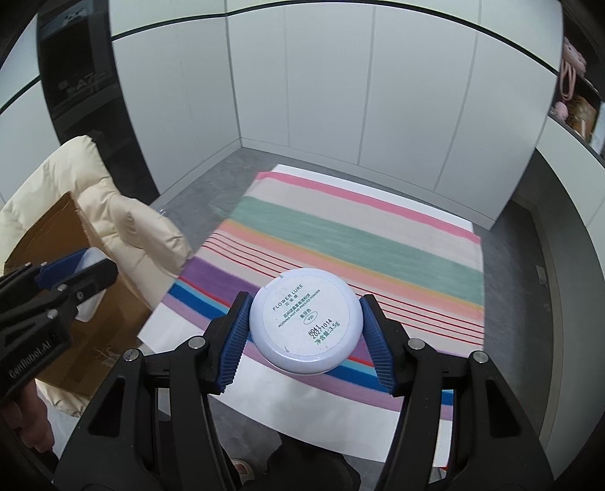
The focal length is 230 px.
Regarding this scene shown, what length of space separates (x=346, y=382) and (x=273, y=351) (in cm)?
24.9

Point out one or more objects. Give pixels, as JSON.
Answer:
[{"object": "grey floor", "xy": [529, 287]}]

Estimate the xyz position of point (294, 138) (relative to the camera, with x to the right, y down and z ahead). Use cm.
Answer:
(-5.6, -62.6, 136.5)

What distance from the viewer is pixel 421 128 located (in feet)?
3.08

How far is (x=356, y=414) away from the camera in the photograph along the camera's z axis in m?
0.24

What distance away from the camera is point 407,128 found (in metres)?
0.98

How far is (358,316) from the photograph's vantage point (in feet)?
0.34

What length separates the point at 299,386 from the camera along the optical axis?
0.893 feet

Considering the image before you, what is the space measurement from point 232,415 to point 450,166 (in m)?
1.42

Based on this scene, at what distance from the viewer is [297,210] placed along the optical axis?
1.623ft

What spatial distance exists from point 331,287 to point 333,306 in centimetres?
1.1

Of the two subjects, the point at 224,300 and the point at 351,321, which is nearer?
the point at 351,321

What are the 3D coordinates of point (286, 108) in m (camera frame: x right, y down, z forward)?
(-0.103, -0.772, 1.235)

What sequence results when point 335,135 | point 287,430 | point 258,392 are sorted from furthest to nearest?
point 335,135 → point 258,392 → point 287,430

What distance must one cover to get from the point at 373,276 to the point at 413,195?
103.6 centimetres

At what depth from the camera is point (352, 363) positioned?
0.29 m

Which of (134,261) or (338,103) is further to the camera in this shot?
(338,103)

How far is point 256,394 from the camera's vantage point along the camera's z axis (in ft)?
0.86
